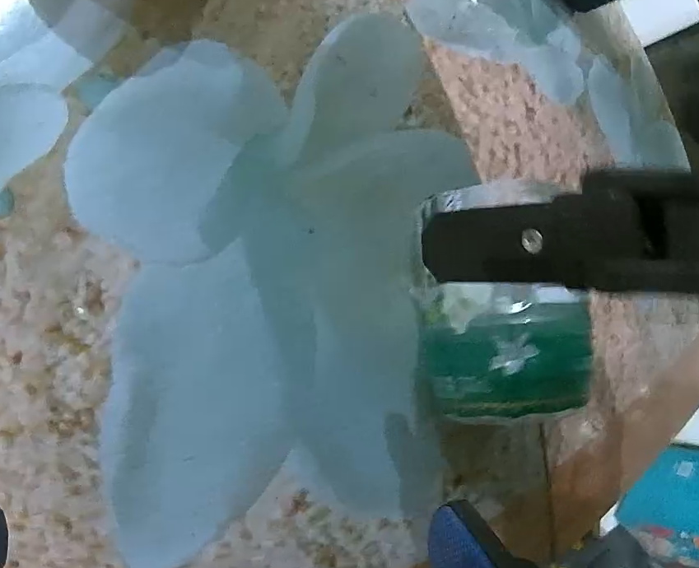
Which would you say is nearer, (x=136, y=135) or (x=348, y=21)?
(x=136, y=135)

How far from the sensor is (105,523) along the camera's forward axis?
5.31 inches

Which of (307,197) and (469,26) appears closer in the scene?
(307,197)

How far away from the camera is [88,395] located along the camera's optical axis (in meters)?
0.14

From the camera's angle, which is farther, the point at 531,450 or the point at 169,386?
the point at 531,450

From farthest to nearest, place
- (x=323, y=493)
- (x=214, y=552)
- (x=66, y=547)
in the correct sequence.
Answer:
(x=323, y=493)
(x=214, y=552)
(x=66, y=547)

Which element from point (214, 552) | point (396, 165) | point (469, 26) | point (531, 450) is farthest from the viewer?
point (469, 26)

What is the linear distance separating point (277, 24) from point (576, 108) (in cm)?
20.4

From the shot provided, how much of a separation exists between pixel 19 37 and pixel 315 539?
219 millimetres

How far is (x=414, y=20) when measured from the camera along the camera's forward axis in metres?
0.23

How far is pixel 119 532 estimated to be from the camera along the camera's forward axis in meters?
0.14

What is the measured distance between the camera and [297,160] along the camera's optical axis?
187mm

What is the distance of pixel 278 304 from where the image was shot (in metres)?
0.17

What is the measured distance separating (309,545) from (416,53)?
0.725ft

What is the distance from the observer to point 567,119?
28.6cm

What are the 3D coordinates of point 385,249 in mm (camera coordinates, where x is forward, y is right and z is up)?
(200, 15, 14)

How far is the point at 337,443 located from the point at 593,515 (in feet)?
0.61

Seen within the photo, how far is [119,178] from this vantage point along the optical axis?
154 millimetres

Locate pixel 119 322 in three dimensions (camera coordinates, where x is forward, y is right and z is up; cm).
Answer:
(14.7, -7.2, -1.1)

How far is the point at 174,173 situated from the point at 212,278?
3.9 centimetres

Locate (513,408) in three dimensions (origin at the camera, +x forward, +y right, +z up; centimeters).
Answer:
(16.5, 5.8, -4.0)

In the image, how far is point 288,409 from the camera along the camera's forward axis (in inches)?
6.74

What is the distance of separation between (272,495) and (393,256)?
10.2 cm
